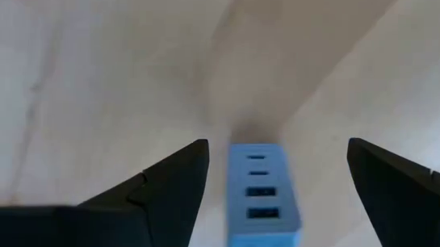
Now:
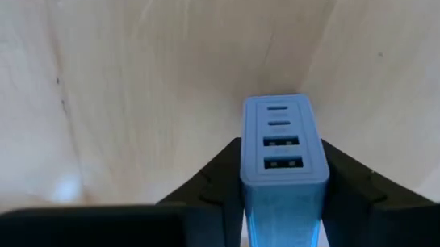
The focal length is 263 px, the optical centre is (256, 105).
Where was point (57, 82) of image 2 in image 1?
[34, 88]
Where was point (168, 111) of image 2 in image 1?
[140, 140]
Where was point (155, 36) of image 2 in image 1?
[154, 77]
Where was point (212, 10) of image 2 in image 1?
[213, 72]
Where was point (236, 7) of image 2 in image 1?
[233, 75]
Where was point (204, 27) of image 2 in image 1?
[201, 83]
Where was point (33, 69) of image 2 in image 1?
[13, 71]
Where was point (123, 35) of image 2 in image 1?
[123, 69]
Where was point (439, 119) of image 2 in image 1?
hidden
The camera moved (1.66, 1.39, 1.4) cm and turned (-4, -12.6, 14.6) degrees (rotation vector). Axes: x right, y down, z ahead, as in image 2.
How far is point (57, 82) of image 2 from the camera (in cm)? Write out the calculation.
Match in image 1: (34, 88)
Lens distortion: small
With the camera's turn undone = (34, 88) rotated by (4, 12.6, -14.6) degrees = (119, 115)
Disparity in x = 119 - 57 = 62 px
Pixels from centre = 119 - 256 = -137 px
Depth = (focal length × move right - pixels from centre × move ahead) / disparity = (263 × 1.66 - (-137) × 1.4) / 62 = (436.58 - (-191.8)) / 62 = 628.38 / 62 = 10.1 cm
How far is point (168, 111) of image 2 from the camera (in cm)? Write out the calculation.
Match in image 1: (140, 140)
Lens distortion: small
With the camera's turn undone = (140, 140) rotated by (4, 12.6, -14.6) degrees = (213, 139)
Disparity in x = 213 - 168 = 45 px
Pixels from centre = 213 - 256 = -43 px
Depth = (focal length × move right - pixels from centre × move ahead) / disparity = (263 × 1.66 - (-43) × 1.4) / 45 = (436.58 - (-60.2)) / 45 = 496.78 / 45 = 11.0 cm
